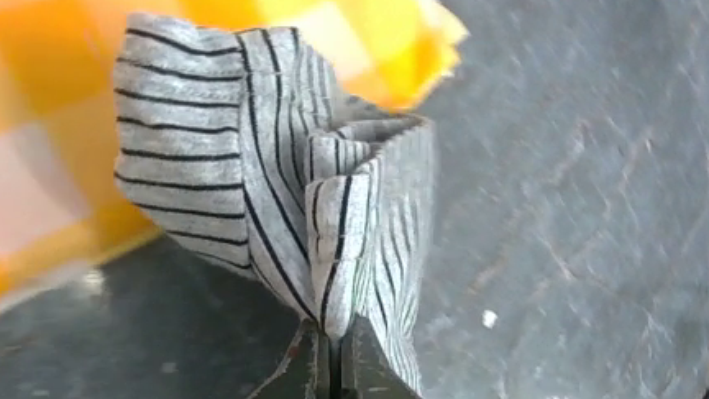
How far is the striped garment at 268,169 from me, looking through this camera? 14.2 cm
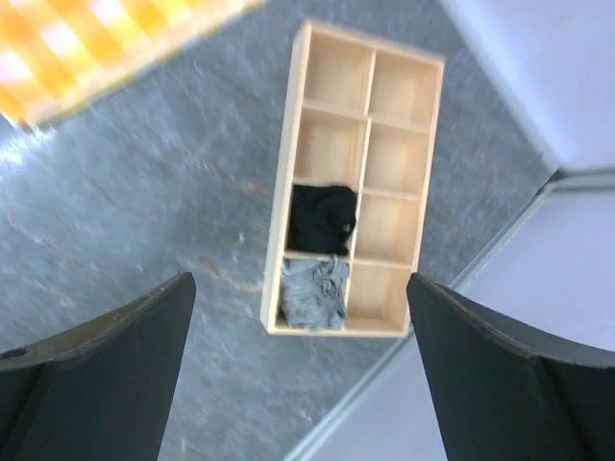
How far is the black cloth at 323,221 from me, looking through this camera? 38.3 cm
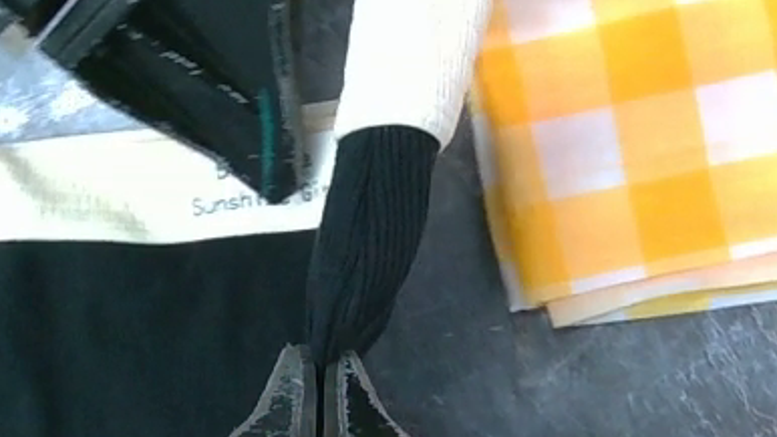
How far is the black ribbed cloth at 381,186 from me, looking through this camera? 13.6 cm
